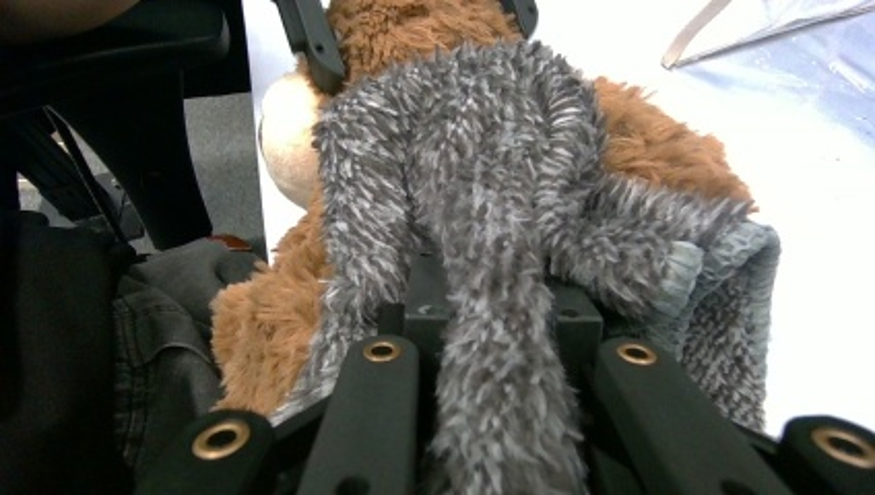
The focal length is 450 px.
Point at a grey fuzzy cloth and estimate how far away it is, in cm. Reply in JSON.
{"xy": [461, 141], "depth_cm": 9.5}
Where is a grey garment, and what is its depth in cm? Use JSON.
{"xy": [168, 386], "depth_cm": 25.7}
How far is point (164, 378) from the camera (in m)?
0.258
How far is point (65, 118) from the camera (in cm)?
38.3
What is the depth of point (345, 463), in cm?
5.0
